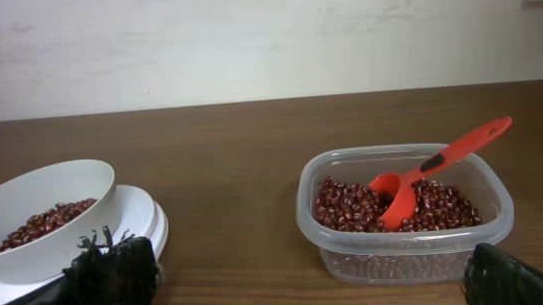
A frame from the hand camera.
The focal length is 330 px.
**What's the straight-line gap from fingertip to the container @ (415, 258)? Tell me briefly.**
Straight-line range from the fingertips to the container @ (415, 258): 16.6 centimeters.

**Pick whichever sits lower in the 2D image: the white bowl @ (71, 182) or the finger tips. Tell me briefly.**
The finger tips are lower in the 2D image.

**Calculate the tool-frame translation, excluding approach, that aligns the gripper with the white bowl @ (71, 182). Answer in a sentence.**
To line the gripper up with the white bowl @ (71, 182) in its own frame, it should move 24.5 centimeters left and 10.3 centimeters down.

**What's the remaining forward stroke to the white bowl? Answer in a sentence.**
The forward distance from the fingertips along the approach axis to the white bowl is 20.2 centimeters.

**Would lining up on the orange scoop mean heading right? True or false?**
true

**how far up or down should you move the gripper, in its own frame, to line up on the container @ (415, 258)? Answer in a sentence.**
The up/down move of the end effector in its own frame that lines it up with the container @ (415, 258) is 10.6 centimeters down.

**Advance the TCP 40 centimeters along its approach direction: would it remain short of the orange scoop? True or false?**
false

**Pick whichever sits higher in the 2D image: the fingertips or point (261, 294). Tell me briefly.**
The fingertips are higher in the 2D image.

